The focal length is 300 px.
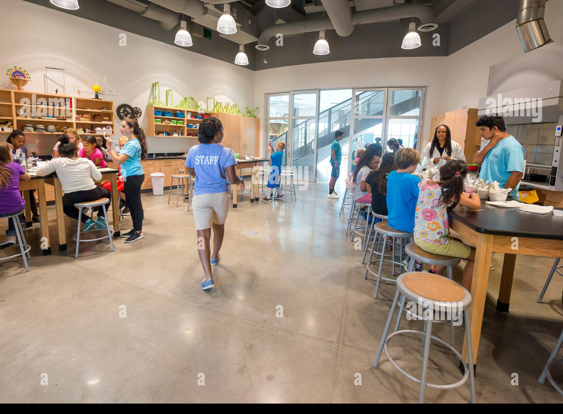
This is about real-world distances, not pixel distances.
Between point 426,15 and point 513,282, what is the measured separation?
21.1 ft

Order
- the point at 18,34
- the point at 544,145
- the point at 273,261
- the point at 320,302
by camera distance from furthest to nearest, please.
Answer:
the point at 18,34 > the point at 544,145 > the point at 273,261 > the point at 320,302

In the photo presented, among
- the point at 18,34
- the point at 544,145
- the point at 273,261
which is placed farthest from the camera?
the point at 18,34

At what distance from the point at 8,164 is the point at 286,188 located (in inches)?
230

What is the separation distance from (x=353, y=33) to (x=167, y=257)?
898 centimetres

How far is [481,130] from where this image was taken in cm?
325

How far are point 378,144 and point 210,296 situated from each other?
3.15 metres

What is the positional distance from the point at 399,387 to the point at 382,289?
4.26 feet

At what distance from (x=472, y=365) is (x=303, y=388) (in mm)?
948

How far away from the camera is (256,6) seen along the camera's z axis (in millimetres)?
9298

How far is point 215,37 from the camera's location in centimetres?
947

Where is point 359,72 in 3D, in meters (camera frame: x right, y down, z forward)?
(2.46, -4.26, 9.31)

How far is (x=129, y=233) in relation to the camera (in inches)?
168

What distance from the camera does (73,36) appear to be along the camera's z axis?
20.8 feet

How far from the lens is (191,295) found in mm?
2845

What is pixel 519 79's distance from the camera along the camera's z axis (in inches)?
191

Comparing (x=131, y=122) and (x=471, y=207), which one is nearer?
(x=471, y=207)

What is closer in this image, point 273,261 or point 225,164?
point 225,164

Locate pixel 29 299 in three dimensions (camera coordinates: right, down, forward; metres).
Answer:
(-2.27, 0.84, 2.69)

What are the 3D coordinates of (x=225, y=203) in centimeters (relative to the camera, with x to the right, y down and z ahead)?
(-57, -4, 300)

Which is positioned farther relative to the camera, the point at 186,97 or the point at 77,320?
the point at 186,97

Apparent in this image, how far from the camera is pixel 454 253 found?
2.18 metres

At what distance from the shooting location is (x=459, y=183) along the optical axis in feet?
6.83
